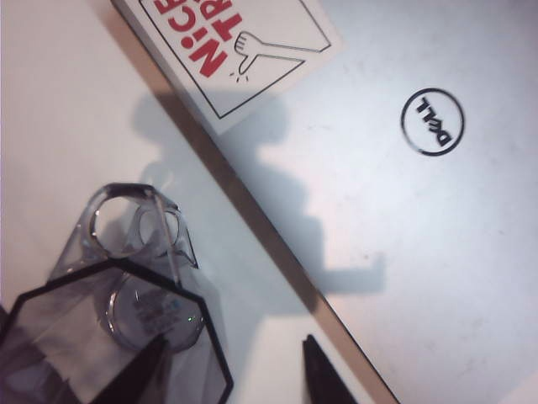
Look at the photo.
The horizontal direction the cup at (117, 328) must move in the image to reach the laptop at (403, 194) is right.
Sliding the laptop at (403, 194) over to the cup at (117, 328) would move it in the image in this vertical direction: down.
